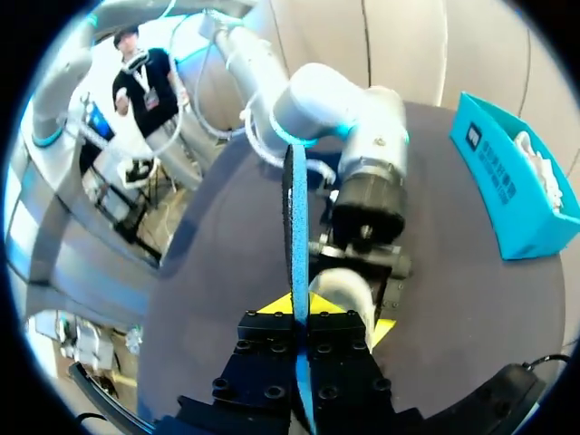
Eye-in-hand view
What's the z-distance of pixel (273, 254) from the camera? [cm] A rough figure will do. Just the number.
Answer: 28
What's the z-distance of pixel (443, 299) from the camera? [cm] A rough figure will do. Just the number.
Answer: 19
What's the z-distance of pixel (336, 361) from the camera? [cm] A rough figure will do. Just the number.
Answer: 6
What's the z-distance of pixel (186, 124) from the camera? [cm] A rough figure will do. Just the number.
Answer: 108
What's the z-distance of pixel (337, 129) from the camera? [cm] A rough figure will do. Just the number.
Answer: 25
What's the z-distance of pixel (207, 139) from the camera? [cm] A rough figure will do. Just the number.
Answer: 133
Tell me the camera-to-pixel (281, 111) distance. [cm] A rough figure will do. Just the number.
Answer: 24
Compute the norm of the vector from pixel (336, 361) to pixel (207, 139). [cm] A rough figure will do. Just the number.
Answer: 169
